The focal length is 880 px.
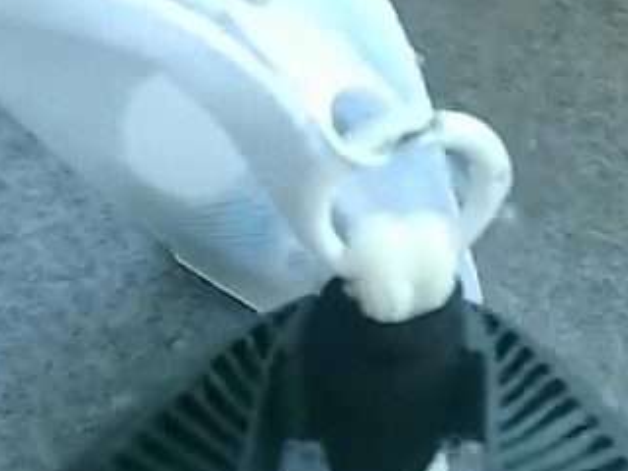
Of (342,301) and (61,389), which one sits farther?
(61,389)

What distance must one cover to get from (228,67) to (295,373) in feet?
0.147

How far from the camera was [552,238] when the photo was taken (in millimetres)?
314

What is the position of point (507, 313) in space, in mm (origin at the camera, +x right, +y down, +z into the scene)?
(64, 26, 290)

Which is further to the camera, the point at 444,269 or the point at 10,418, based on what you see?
the point at 10,418

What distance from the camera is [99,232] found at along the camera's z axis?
1.006 feet

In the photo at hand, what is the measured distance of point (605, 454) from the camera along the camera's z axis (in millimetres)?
94

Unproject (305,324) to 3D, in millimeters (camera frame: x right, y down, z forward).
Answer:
(-1, 12, 123)

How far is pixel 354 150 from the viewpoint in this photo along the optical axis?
0.335 feet

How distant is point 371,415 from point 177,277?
0.185 metres

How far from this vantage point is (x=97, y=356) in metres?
0.273

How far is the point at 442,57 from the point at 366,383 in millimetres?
293

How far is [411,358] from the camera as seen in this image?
0.114 meters

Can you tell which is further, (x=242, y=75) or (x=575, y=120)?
(x=575, y=120)

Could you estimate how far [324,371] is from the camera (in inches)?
4.67

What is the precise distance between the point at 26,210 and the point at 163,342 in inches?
2.95

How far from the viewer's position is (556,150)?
0.347 meters

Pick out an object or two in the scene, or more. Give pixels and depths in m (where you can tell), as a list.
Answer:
- white bead (393,260): 0.111 m
- small metal ring (471,167)
